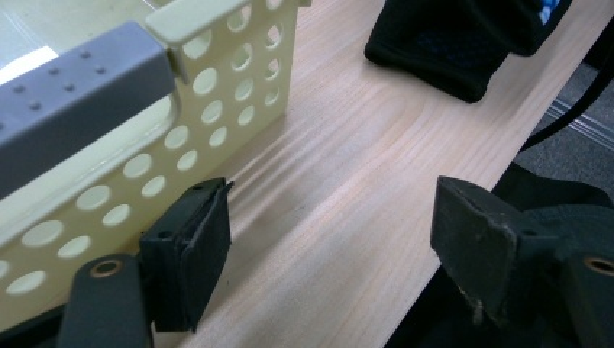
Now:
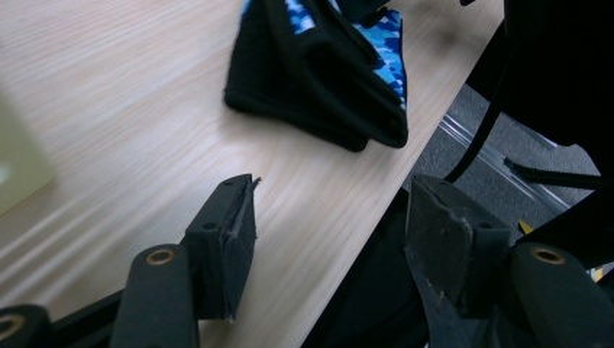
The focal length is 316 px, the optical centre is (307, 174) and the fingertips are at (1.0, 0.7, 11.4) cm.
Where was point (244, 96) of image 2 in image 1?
[379, 48]
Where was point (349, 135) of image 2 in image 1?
[467, 84]
